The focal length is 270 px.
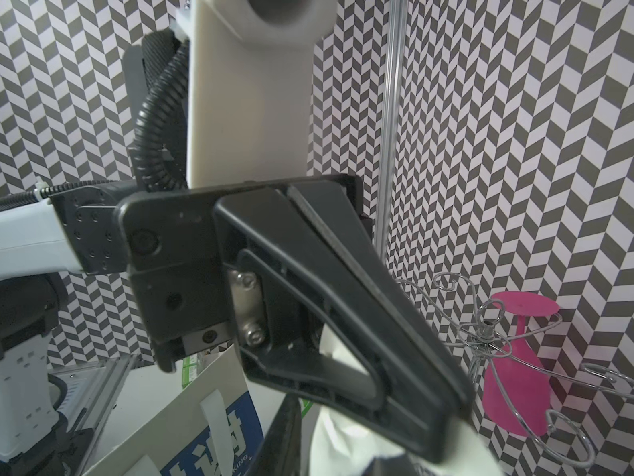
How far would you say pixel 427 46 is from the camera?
591mm

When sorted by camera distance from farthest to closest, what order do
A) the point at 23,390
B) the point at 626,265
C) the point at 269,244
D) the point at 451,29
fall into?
the point at 451,29, the point at 23,390, the point at 626,265, the point at 269,244

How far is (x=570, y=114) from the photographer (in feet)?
1.146

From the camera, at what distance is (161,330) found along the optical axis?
3.72 inches

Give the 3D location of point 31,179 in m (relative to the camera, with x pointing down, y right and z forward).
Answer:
(-0.117, -0.618, 0.576)

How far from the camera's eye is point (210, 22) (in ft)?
0.264

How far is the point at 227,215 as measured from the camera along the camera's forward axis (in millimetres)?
82

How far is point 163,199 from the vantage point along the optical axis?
8.5 cm

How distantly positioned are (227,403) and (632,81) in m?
0.583

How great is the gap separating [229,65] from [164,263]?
0.064m

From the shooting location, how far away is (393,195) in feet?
2.446

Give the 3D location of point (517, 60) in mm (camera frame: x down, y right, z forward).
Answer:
(-244, 295, 410)

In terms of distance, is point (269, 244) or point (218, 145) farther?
point (218, 145)

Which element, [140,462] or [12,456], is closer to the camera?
[140,462]

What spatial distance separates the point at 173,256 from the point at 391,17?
2.572ft

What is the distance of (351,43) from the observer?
66.8cm

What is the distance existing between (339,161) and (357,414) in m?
0.725

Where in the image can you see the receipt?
(476, 454)
